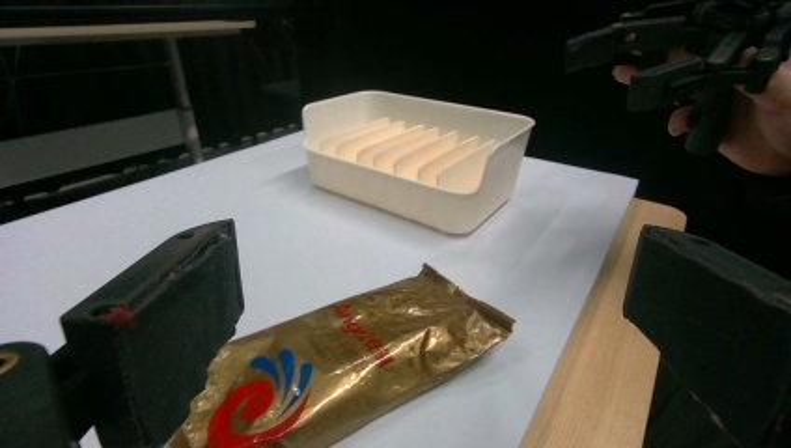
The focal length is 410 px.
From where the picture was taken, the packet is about 0.210 m away.
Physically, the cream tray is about 0.241 m in length.
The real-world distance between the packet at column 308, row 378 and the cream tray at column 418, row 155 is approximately 0.260 m.
